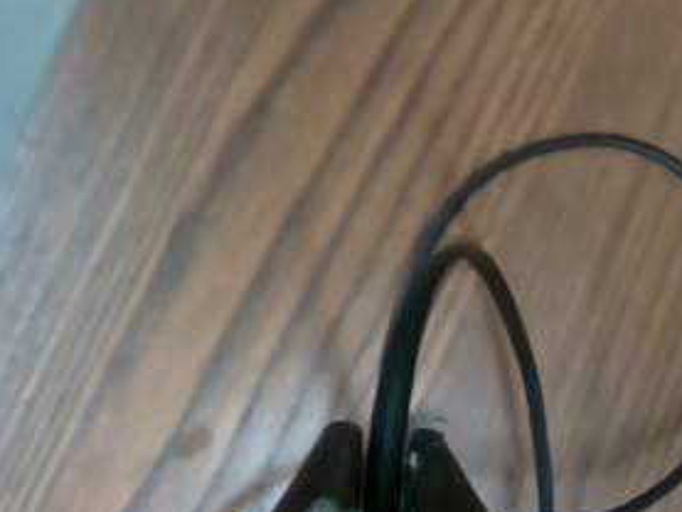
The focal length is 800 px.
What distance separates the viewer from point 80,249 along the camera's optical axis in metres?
0.240

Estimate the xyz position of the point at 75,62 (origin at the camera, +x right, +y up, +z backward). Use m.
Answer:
(-0.078, 0.057, -0.237)

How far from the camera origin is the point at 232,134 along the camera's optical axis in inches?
9.47

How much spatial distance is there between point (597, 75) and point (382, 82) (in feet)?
0.225

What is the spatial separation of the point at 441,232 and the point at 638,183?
0.217 feet

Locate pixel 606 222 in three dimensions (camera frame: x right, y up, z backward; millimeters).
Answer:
(85, 11, -250)

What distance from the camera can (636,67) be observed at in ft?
0.809

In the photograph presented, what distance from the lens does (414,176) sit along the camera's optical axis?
0.244m

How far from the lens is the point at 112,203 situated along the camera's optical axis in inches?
9.45

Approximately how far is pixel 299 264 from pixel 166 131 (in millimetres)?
56

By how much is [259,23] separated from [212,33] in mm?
14

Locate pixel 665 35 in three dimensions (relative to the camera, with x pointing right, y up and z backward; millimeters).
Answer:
(105, 71, -247)

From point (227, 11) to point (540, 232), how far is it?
0.118m

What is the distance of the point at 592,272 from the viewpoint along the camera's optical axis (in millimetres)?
251

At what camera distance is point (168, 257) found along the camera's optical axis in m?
0.242

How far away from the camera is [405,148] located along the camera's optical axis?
244mm

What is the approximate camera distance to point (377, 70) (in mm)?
242

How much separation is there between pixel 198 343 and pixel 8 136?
8.3cm
